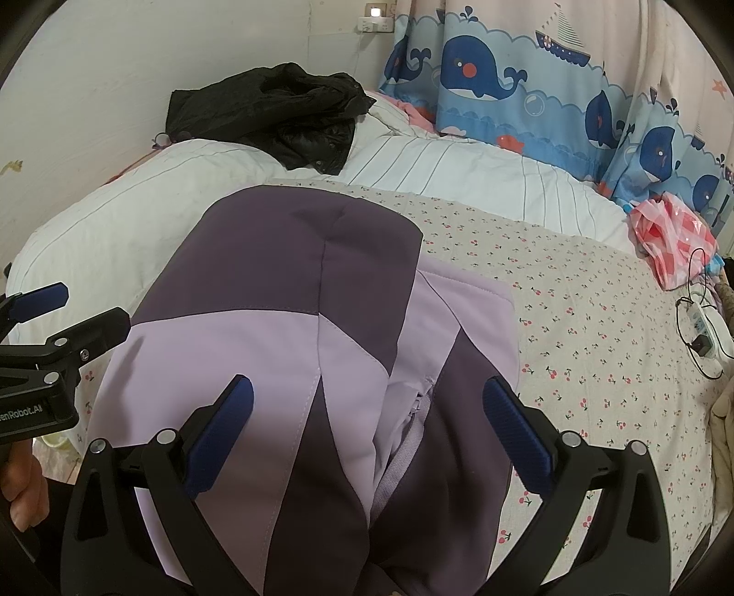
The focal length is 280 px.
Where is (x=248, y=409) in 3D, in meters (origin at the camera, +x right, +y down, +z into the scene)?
(-0.048, 0.045, 0.104)

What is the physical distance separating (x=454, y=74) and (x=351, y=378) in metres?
0.987

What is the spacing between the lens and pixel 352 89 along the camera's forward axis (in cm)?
58.8

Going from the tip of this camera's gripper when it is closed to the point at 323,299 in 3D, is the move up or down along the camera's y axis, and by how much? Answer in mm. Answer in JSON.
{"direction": "up", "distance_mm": 37}

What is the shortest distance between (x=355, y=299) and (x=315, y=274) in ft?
0.085

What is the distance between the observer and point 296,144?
602mm

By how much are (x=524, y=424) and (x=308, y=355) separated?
0.099 metres

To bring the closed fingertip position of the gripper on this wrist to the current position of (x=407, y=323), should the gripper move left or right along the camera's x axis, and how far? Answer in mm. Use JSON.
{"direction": "right", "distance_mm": 29}

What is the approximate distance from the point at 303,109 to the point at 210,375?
0.637m

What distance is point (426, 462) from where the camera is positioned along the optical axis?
0.136 meters

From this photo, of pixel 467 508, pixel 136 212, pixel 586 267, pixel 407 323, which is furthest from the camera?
pixel 586 267

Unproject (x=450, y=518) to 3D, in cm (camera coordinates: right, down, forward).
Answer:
(4.7, 12.0, 11.5)

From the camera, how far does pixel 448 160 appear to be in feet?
2.211

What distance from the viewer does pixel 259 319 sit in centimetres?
13.7

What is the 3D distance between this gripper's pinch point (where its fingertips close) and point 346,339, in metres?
0.023

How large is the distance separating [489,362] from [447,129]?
896mm

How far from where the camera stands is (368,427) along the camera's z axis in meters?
0.130

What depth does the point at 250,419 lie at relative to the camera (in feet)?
0.363

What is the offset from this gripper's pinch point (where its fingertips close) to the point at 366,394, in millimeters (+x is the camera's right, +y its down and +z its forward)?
(0, 11, 7)

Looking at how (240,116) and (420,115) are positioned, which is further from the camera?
(420,115)

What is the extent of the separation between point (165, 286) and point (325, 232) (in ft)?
0.429

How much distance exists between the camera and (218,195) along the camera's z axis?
436mm

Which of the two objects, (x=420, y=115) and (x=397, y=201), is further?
(x=420, y=115)

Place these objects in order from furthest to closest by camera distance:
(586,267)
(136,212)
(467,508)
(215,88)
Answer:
(215,88), (586,267), (136,212), (467,508)

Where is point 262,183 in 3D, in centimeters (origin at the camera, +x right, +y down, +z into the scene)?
(-21.5, -24.4, 53.5)

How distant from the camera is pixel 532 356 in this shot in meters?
0.313
